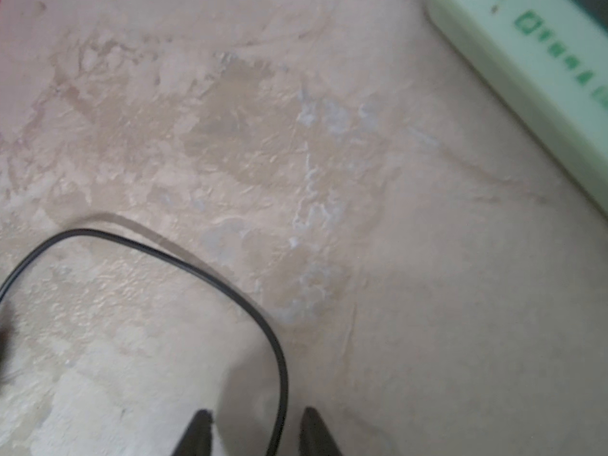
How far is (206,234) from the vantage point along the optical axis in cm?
11.1

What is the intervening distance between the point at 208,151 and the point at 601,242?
124mm

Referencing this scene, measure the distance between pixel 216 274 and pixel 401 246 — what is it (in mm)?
61

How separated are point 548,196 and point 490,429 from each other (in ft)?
0.22

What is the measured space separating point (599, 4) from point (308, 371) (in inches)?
4.69

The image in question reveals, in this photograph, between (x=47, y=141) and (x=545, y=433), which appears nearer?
(x=545, y=433)

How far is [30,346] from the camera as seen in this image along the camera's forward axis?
0.345 ft

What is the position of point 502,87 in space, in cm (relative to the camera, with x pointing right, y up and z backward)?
(5.6, 3.8, -10.7)

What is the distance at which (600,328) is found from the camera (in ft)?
0.34

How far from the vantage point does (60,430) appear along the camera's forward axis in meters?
0.10

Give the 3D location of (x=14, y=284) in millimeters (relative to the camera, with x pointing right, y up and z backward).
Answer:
(-113, -20, -110)

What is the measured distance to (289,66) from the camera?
12.2 centimetres

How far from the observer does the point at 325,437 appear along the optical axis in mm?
80

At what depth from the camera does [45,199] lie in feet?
0.38

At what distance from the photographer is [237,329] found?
10.5 centimetres

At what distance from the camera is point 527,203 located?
11.0 centimetres

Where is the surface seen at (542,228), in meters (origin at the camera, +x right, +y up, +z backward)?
(0.069, -0.001, -0.108)

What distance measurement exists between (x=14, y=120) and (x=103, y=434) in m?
0.12

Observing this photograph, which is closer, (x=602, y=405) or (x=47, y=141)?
(x=602, y=405)

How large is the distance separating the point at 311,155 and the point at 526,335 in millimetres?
82
